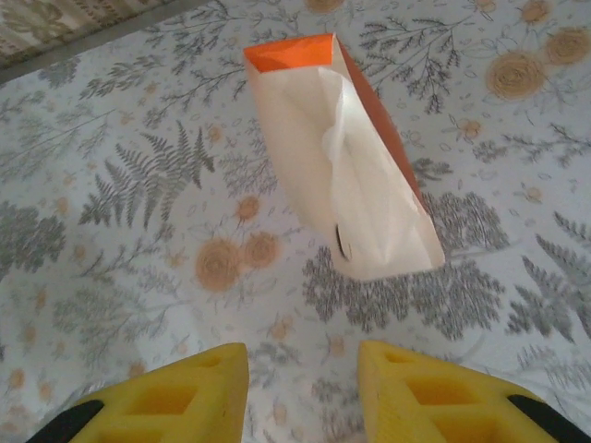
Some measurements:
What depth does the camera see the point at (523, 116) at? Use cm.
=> Roughly 26.7 cm.
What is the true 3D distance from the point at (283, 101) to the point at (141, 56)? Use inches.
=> ~11.0 in
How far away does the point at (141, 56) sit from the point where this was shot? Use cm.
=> It's about 38.0 cm away.
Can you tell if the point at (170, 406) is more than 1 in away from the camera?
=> Yes
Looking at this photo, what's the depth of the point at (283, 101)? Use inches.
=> I'd say 7.1 in.
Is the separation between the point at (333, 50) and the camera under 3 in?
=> No
